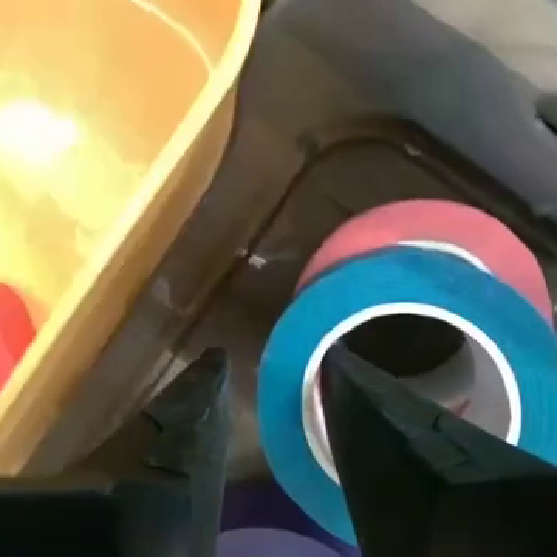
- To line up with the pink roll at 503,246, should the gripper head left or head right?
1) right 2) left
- 1
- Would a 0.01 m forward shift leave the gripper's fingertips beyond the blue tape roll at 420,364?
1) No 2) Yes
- 1
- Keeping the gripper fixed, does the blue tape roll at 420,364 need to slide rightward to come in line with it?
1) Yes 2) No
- 2
